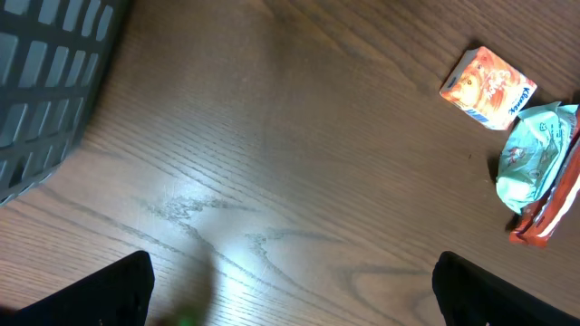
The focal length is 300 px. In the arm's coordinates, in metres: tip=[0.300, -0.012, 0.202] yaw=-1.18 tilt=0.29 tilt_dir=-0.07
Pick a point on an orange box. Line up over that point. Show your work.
Orange box: at (488, 89)
Spot straight below the gripper: (263, 156)
Offset right in the image: about 0.216 m
Offset up in the image: about 0.069 m
Image right, in the arm's axes = (cos(yaw), sin(yaw)) = (cos(-1.18), sin(-1.18)) = (0.381, -0.925)
Image up, in the arm's axes = (-sin(yaw), cos(yaw)) = (0.925, 0.381)
Move = offset right * image right + offset up * image up = 0.216 * (0.381, -0.925) + 0.069 * (0.925, 0.381) = (0.146, -0.174) m
Goal = tip + move = (0.300, -0.012) + (0.146, -0.174) = (0.446, -0.186) m
Distance to move = sqrt(0.146^2 + (-0.174)^2) = 0.227 m
Lined up already (within 0.02 m)? 0.227 >= 0.02, so no
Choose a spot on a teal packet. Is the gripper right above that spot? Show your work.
Teal packet: at (532, 157)
Spot straight below the gripper: (263, 156)
Offset right in the image: about 0.277 m
Offset up in the image: about 0.001 m
Image right, in the arm's axes = (cos(yaw), sin(yaw)) = (cos(-1.18), sin(-1.18)) = (0.381, -0.925)
Image up, in the arm's axes = (-sin(yaw), cos(yaw)) = (0.925, 0.381)
Move = offset right * image right + offset up * image up = 0.277 * (0.381, -0.925) + 0.001 * (0.925, 0.381) = (0.106, -0.256) m
Goal = tip + move = (0.300, -0.012) + (0.106, -0.256) = (0.406, -0.268) m
Distance to move = sqrt(0.106^2 + (-0.256)^2) = 0.277 m
Lined up (within 0.02 m)? 0.277 >= 0.02, so no
